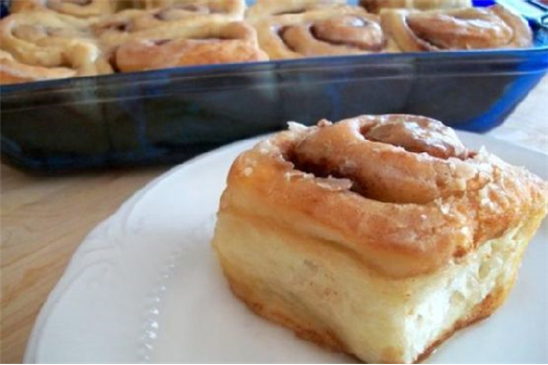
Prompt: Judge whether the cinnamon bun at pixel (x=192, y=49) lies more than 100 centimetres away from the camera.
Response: No

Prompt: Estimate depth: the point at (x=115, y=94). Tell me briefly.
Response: 53.8 centimetres, roughly.

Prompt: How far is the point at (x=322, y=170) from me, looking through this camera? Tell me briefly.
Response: Maybe 44.2 centimetres.

